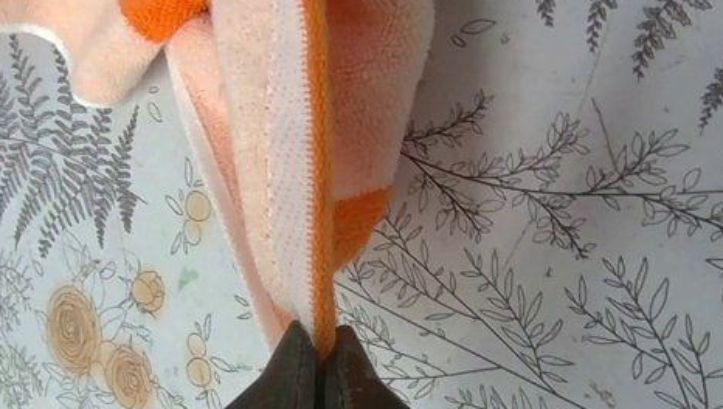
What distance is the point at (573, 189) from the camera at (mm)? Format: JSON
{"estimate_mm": 168}
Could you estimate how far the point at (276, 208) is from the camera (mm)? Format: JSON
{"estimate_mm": 134}
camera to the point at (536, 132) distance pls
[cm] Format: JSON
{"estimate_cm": 17.3}
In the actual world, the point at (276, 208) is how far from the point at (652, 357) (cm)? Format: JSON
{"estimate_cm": 9.5}
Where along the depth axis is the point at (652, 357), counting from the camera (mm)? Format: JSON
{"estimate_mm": 158}
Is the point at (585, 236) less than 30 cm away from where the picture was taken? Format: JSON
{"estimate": true}
